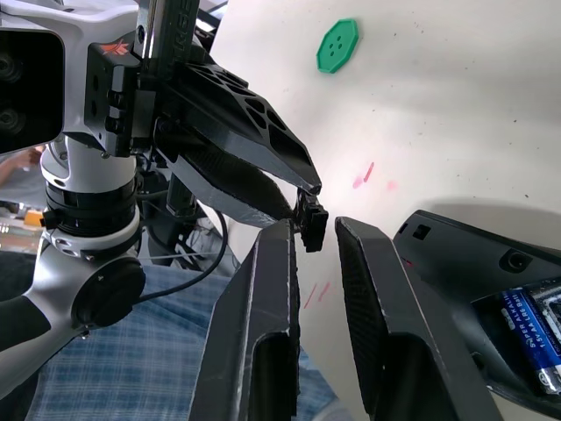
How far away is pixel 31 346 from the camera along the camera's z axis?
258 millimetres

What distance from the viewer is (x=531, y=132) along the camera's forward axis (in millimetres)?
155

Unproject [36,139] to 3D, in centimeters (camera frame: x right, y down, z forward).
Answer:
(-9.0, -2.6, 12.5)

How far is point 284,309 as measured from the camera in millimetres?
61

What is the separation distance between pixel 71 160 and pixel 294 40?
242mm

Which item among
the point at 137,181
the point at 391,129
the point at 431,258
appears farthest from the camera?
the point at 137,181

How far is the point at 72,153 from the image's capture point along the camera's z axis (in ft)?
0.713

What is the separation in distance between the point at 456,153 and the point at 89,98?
0.575 feet

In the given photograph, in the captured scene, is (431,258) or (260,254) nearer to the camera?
(260,254)

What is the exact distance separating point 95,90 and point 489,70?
186 mm

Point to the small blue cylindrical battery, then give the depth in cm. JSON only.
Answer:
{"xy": [529, 329], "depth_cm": 12.2}

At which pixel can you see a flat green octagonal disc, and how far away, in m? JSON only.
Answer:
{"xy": [337, 44], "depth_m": 0.282}

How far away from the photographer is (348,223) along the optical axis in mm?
89

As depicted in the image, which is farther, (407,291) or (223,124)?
(223,124)

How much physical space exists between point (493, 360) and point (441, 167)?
10.0 cm

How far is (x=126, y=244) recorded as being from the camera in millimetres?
280

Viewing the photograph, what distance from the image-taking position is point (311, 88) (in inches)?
12.14

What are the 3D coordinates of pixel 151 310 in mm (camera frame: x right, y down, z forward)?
(-260, 204, 684)

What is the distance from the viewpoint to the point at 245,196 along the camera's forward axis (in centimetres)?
11.4
